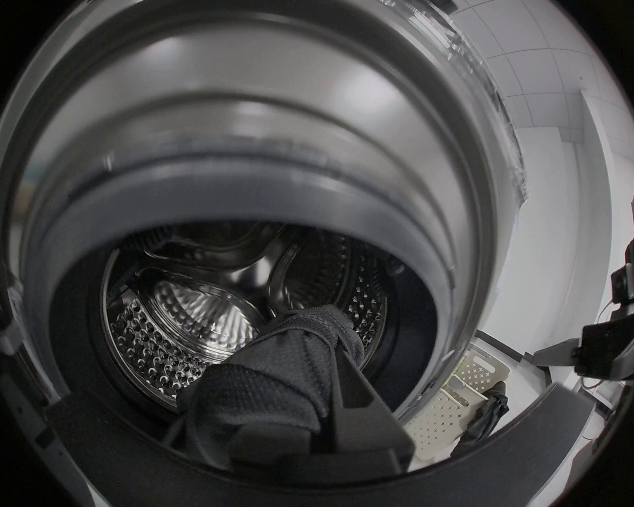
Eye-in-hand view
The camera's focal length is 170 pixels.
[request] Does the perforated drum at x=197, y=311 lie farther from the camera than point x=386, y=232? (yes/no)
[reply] yes
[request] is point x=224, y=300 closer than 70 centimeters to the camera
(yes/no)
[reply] yes
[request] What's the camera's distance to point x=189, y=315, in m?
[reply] Estimated at 0.303 meters.
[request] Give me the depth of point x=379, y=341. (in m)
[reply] That's 0.196 meters.
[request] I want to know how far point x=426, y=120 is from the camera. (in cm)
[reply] Approximately 6.5 centimeters.
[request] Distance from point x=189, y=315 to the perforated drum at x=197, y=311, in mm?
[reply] roughly 22 millimeters
